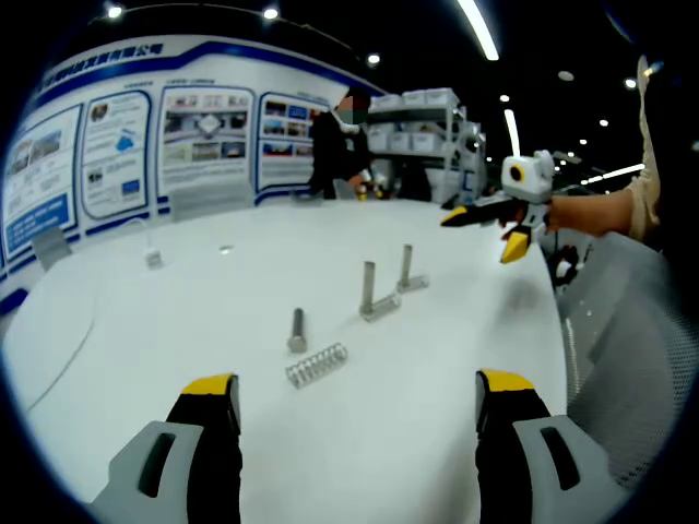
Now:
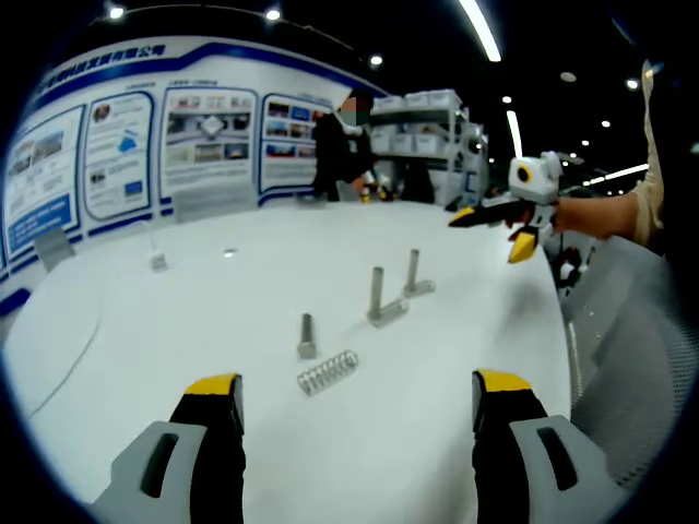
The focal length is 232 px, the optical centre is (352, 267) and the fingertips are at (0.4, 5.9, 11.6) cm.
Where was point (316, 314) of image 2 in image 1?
[308, 309]
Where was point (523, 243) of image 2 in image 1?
[516, 243]
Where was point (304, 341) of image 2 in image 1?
[295, 335]
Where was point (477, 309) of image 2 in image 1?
[472, 305]
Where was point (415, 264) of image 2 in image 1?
[408, 260]
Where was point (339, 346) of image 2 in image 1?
[329, 340]
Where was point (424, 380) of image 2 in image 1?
[416, 375]
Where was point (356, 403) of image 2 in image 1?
[345, 396]
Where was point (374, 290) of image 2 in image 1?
[365, 285]
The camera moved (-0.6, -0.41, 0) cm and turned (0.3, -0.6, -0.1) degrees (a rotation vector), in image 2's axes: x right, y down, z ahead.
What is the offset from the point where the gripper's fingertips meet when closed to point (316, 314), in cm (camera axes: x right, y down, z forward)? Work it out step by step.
Same point in image 1: (308, 309)
Lens distortion: small
With the camera's turn undone = (308, 309) rotated by (-0.3, 0.6, 0.1) degrees = (310, 310)
Parallax in x = 310 - 316 = -6 px, too small to triangulate
Estimated depth: about 25.5 cm
Right of the camera: about -4.1 cm
Down from the camera: about 5.3 cm
Offset = (right, down, depth) - fingertips = (-4.1, 5.3, 25.5) - (0.4, 5.9, 11.6) = (-4.5, -0.6, 13.9) cm
Would the fingertips close on that exact spot? no
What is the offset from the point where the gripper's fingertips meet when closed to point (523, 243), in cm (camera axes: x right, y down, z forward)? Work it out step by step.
Same point in image 1: (516, 243)
Lens distortion: too large to triangulate
Estimated depth: about 21.7 cm
Right of the camera: about 20.0 cm
Down from the camera: about -2.7 cm
Offset = (right, down, depth) - fingertips = (20.0, -2.7, 21.7) - (0.4, 5.9, 11.6) = (19.6, -8.6, 10.1) cm
Would the fingertips close on that exact spot? no
